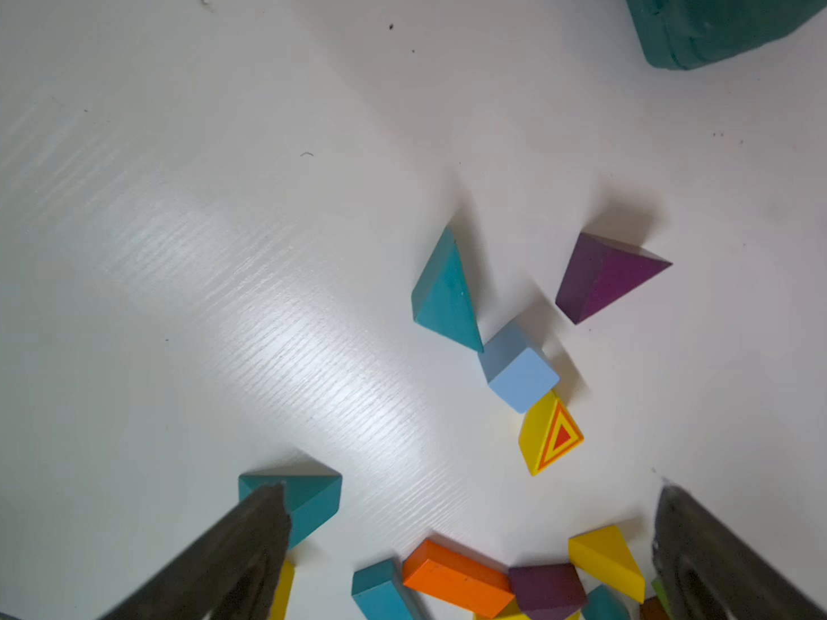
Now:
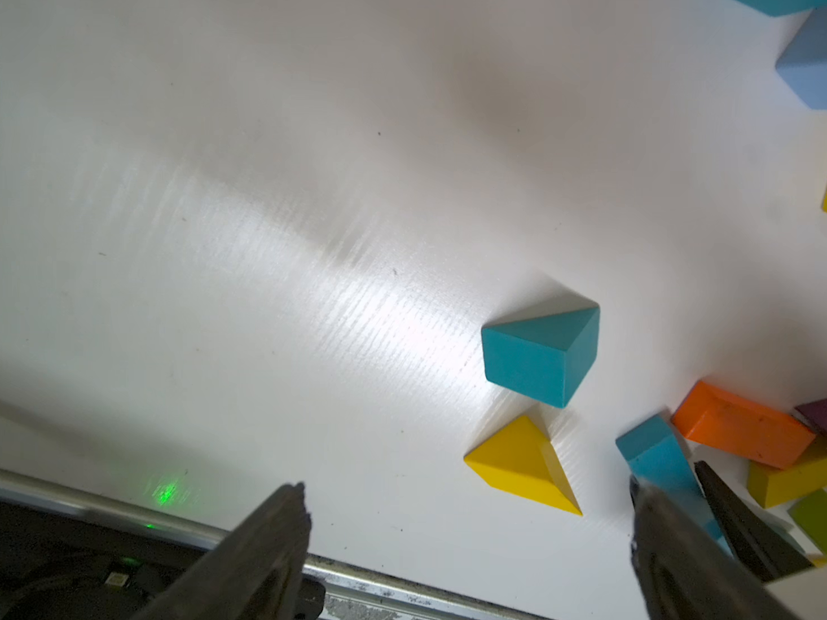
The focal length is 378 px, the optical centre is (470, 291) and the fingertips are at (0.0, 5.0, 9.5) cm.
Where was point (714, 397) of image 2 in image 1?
[431, 554]
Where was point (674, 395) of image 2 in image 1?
[405, 546]
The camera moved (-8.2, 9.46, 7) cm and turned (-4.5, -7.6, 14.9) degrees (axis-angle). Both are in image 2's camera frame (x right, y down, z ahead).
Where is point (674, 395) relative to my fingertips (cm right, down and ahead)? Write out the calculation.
Match in image 1: (405, 546)
Lens distortion: small
With the camera's turn undone = (405, 546) rotated by (4.5, 7.6, -14.9) degrees = (517, 506)
Disparity in x = 517 - 674 = -157 px
Pixels from centre = 517 - 470 = 47 px
Depth = (focal length * move right - pixels from centre * move ahead) / disparity = (378 * (-8.2) - 47 * 7) / (-157) = (-3099.6 - 329) / (-157) = -3428.6 / (-157) = 21.8 cm
Right of the camera ≈ 11.8 cm
Down from the camera ≈ 5.6 cm
From the fingertips = (right, down, depth) - fingertips = (11.8, 5.6, 21.8) - (0.0, 5.0, 9.5) = (11.8, 0.6, 12.3) cm
Between the fingers? no
